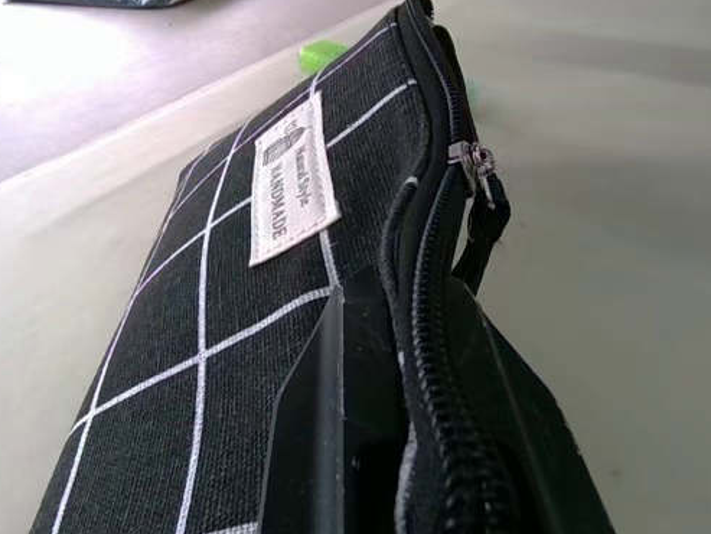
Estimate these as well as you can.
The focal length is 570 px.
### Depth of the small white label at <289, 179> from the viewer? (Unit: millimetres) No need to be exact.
149 mm

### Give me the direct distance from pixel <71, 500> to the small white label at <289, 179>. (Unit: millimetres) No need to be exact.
89 mm

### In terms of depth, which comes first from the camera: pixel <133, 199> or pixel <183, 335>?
pixel <183, 335>

